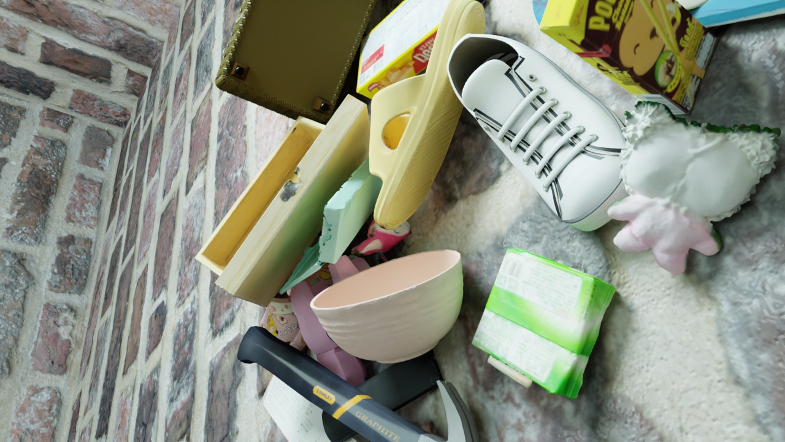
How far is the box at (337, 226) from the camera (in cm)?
65.3
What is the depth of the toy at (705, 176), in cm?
37.8
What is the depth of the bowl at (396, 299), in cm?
54.4
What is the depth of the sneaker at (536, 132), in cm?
48.7
